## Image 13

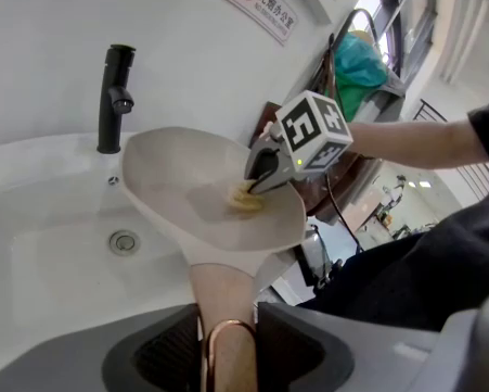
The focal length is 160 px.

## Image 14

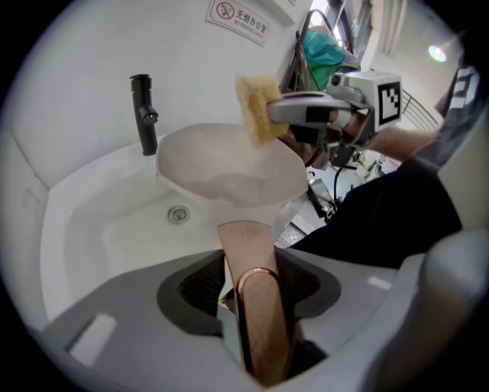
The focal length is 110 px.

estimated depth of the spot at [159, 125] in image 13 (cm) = 38
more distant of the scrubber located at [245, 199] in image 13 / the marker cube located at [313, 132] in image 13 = scrubber
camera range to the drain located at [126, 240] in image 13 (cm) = 27
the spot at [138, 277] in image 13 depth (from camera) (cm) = 23
